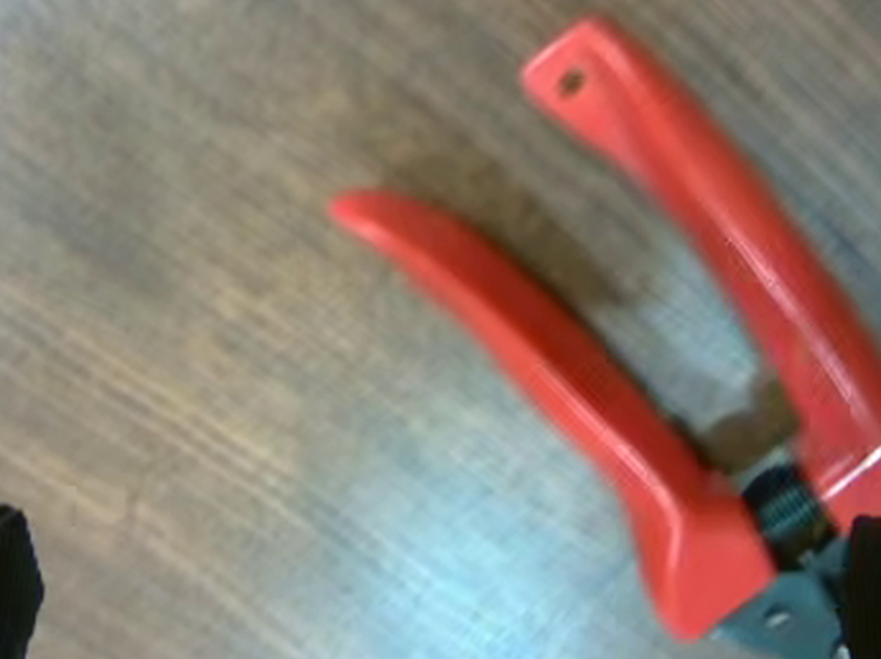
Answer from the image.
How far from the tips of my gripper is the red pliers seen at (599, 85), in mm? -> 67 mm
